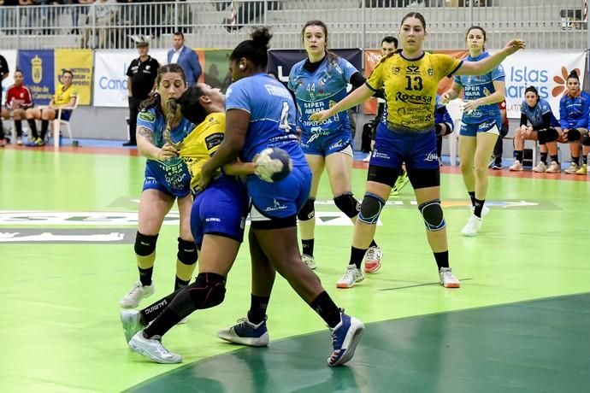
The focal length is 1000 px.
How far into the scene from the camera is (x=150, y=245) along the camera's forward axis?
6.73m

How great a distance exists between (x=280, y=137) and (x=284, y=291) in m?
2.39

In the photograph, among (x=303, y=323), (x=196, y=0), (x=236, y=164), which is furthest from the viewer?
(x=196, y=0)

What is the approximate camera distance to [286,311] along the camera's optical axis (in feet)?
23.1

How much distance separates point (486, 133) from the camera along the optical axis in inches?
435

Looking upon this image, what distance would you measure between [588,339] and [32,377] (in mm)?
3342

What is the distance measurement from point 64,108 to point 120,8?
3604 mm

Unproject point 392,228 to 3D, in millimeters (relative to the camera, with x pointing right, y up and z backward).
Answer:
(1095, -362, -11312)

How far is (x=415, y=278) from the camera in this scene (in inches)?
328

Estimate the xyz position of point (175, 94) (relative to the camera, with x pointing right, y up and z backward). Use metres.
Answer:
(-0.77, 0.66, -6.46)

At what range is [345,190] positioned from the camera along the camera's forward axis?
8.58 meters

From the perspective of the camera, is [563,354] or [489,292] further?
[489,292]

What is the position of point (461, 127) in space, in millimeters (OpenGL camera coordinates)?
(1884, 780, -11359)

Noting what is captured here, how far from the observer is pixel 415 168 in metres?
7.76

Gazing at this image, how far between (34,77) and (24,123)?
1658 mm

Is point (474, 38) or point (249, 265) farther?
point (474, 38)

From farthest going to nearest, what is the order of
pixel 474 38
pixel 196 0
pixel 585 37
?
pixel 196 0, pixel 585 37, pixel 474 38

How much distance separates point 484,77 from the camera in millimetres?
10945

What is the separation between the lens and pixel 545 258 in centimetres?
933

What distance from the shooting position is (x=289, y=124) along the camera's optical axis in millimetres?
5652

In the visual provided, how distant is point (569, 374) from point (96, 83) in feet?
72.4

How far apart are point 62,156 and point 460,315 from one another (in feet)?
49.2

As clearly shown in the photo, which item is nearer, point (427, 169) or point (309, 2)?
point (427, 169)
